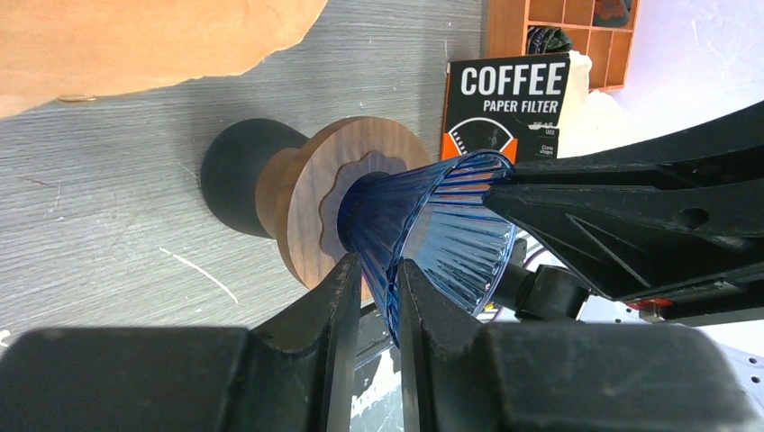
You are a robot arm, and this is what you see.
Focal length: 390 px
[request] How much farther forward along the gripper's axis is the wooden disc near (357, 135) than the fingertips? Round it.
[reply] 0.07 m
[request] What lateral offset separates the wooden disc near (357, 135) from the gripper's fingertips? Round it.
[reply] left: 0.01 m
